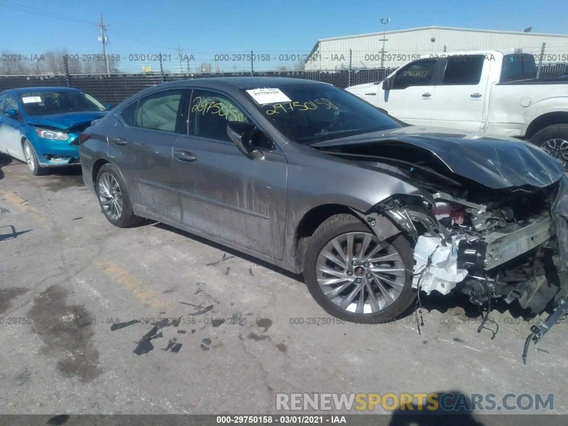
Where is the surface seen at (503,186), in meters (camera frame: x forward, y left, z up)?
(2.94, -1.42, 0.17)

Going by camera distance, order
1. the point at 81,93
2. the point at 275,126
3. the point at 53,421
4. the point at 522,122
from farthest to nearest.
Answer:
the point at 81,93
the point at 522,122
the point at 275,126
the point at 53,421

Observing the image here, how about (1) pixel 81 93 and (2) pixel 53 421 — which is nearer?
(2) pixel 53 421

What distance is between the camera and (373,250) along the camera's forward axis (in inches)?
126

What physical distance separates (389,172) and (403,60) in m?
29.6

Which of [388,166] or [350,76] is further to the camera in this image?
[350,76]

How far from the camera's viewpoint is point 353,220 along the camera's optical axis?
321cm

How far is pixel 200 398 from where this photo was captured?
270cm

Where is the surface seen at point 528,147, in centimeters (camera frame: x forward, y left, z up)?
(360, -194, 52)

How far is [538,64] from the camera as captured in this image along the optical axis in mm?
19062

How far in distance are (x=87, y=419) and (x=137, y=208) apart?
112 inches

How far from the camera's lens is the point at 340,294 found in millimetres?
3449

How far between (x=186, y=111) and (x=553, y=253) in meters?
3.32

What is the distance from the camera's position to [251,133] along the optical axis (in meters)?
3.58

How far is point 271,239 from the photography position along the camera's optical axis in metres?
3.70

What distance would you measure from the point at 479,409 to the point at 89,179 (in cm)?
495

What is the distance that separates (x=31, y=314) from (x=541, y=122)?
7586 mm

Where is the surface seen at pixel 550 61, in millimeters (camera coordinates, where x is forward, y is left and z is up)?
(22172, -13041, 7385)

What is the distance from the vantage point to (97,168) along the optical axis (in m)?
5.52

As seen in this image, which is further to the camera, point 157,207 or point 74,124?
point 74,124

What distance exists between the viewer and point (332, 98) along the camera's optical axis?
4.43 meters

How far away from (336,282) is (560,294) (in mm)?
1561

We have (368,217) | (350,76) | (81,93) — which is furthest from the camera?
(350,76)
